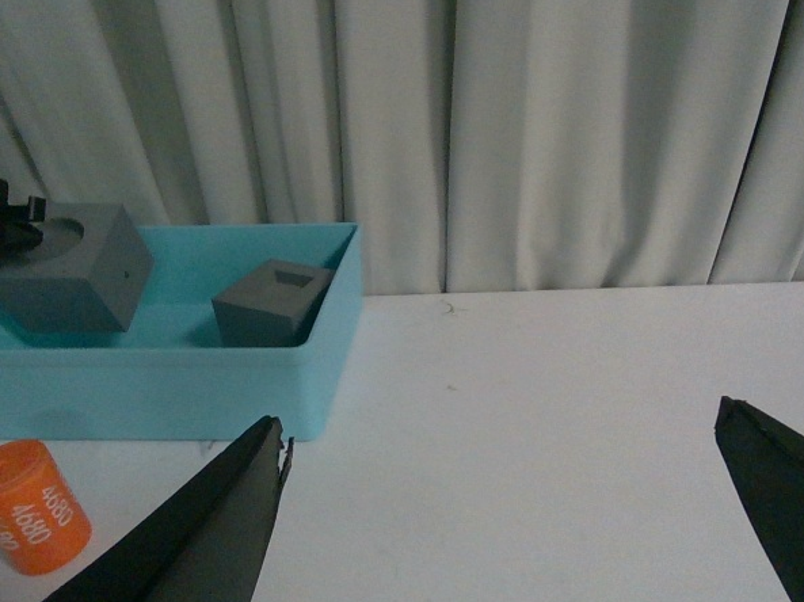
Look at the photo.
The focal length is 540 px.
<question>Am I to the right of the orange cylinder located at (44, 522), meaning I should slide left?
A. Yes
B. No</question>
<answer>A.</answer>
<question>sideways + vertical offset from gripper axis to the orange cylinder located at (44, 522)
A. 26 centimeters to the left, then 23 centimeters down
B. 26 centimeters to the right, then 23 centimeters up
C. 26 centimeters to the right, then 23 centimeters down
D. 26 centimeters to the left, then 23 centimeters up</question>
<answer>A.</answer>
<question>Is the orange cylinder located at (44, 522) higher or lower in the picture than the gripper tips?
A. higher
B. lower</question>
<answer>B.</answer>
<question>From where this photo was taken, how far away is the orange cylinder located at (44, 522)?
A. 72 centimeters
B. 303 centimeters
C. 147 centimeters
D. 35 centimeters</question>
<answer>D.</answer>
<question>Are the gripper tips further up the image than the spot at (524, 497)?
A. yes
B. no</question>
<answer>A.</answer>
